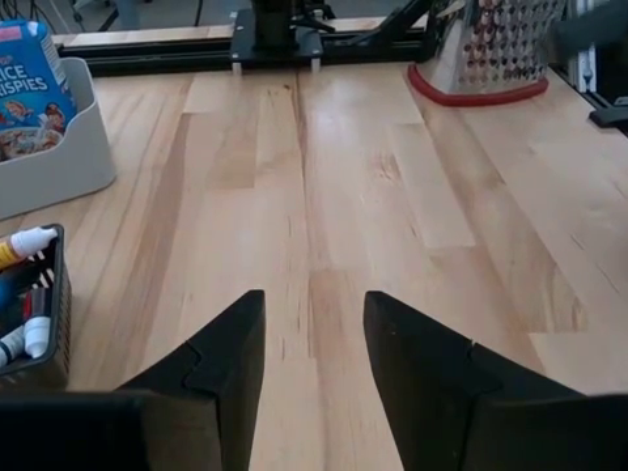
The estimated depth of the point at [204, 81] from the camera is 56.0 centimeters.
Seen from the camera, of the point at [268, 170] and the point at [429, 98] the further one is the point at [429, 98].
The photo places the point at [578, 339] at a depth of 28.7 centimeters.
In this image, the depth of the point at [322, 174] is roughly 41.1 centimeters.
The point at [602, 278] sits 32.5 centimeters from the camera.
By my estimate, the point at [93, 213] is 36.6 centimeters from the camera.
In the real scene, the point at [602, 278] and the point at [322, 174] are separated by 23.8 centimeters, point to point.
